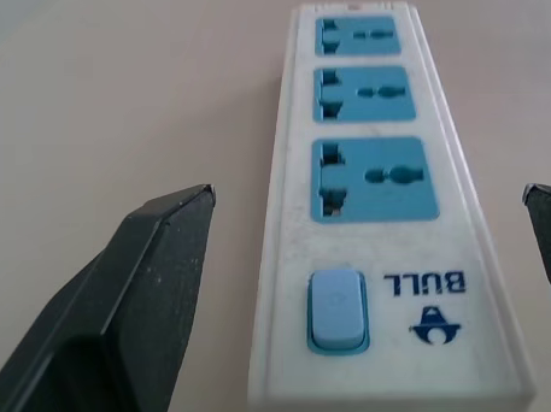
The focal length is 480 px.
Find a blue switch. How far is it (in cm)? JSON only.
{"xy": [336, 290], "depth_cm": 10.3}
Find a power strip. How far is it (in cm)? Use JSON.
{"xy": [387, 333], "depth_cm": 9.8}
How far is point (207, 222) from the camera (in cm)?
9.9
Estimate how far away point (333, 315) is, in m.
0.099
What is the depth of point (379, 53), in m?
0.173
